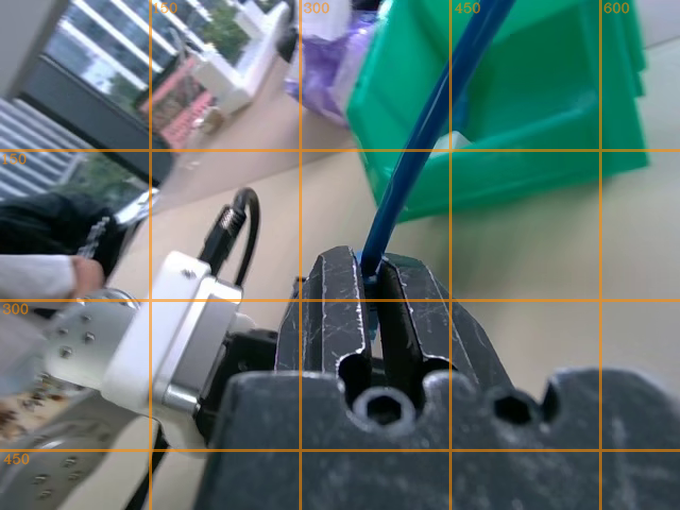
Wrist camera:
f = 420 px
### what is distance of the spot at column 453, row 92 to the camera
~7.5 cm

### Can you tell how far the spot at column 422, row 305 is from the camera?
~7.4 cm

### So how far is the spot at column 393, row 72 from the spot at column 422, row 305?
~19.5 cm

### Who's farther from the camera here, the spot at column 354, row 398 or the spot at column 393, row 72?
The spot at column 393, row 72

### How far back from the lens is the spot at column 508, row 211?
~21.0 cm

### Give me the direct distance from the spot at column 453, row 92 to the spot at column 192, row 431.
~15.6 cm

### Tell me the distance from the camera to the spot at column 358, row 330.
~6.7 cm

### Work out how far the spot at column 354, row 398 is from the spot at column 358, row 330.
~1.0 cm

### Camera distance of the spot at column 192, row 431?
~16.6 cm

